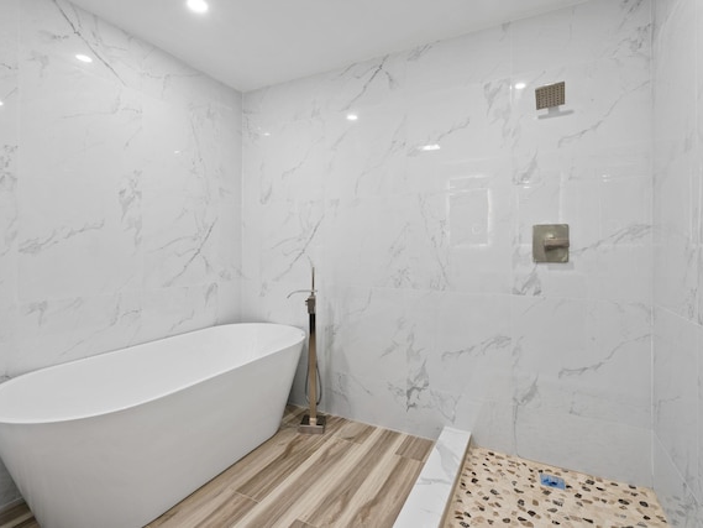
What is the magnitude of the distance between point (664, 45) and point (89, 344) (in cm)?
326

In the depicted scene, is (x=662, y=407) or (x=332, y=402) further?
(x=332, y=402)

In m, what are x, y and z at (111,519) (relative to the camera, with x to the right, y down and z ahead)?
(-0.99, 1.05, 1.41)

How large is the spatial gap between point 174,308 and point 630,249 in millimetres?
2766

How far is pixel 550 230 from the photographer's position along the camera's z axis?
1.96 meters

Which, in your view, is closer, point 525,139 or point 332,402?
point 525,139

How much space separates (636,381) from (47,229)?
3.13 meters

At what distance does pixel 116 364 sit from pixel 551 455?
2.55 meters

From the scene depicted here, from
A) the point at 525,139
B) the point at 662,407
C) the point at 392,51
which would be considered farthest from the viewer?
the point at 392,51

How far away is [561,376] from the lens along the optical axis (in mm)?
1951

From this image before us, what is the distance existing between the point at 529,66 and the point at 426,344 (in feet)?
5.70

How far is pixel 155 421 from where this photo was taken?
146 cm

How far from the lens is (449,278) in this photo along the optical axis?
2.22m

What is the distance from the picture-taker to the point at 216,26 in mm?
2094

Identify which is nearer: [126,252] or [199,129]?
[126,252]

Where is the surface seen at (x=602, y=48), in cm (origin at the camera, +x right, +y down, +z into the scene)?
(129, -111, 185)

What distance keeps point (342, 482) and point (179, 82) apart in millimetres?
2798

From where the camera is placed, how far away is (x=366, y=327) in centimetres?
249

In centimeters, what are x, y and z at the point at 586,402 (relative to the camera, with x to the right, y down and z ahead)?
(125, 74, 191)

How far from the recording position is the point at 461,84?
2180 mm

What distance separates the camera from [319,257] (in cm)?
265

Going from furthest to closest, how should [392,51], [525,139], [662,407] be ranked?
[392,51] → [525,139] → [662,407]

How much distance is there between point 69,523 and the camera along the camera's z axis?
1.36 m
